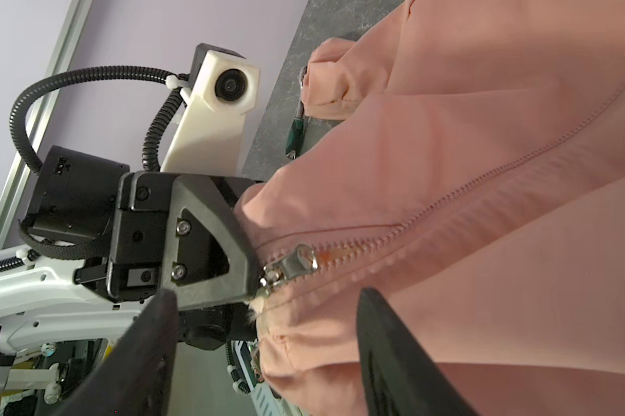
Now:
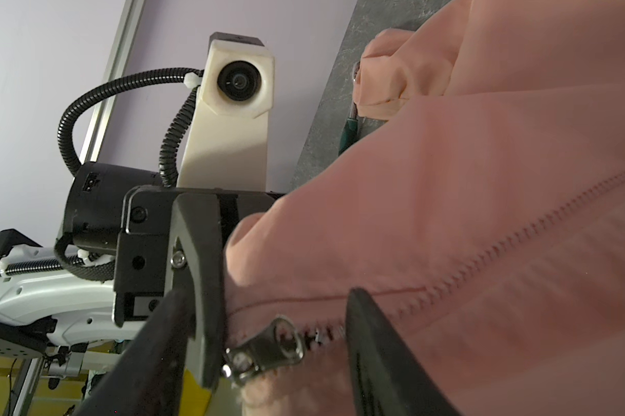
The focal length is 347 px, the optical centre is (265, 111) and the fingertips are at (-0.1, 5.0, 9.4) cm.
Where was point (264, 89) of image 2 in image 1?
[250, 92]
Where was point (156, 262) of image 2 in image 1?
[153, 236]
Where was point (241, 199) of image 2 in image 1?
[228, 180]
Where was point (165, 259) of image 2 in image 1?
[164, 232]
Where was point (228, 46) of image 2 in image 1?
[226, 57]
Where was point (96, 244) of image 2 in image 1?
[57, 228]
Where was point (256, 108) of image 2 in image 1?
[242, 107]
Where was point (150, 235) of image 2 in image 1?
[150, 212]
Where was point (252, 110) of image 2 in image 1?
[240, 109]
